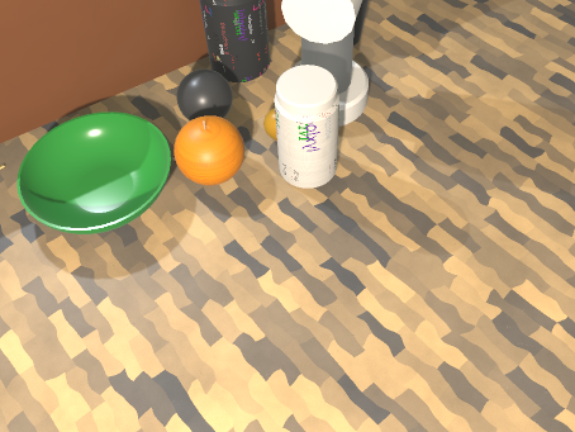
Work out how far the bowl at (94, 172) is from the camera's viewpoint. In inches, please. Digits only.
28.8

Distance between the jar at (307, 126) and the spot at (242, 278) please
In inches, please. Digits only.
6.6

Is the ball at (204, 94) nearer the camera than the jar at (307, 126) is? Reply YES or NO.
NO

